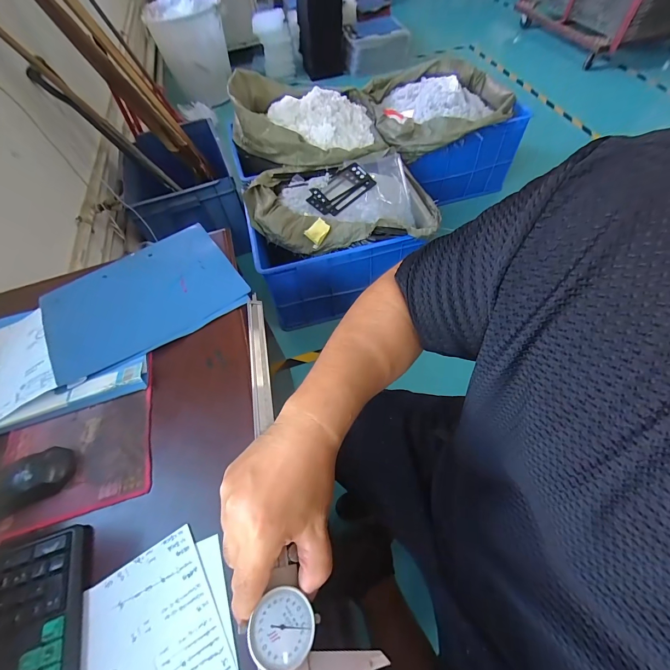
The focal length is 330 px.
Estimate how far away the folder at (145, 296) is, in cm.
58.4
